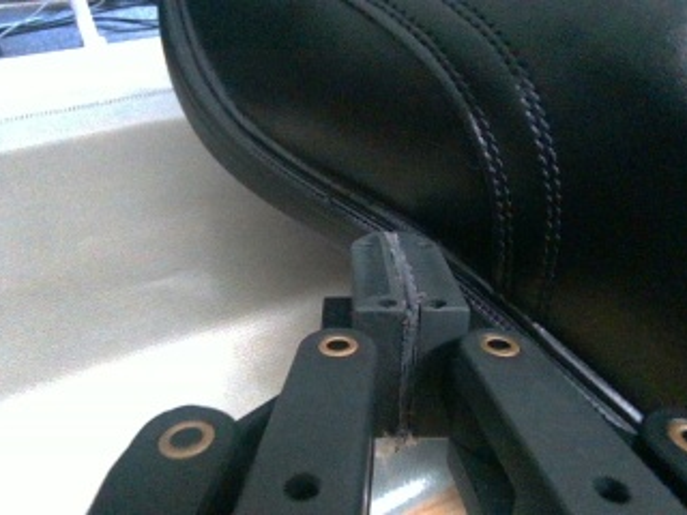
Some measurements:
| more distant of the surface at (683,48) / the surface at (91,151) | the surface at (91,151) |
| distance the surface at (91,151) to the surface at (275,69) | 15.5 centimetres |
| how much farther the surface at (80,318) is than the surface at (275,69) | 5.0 centimetres |
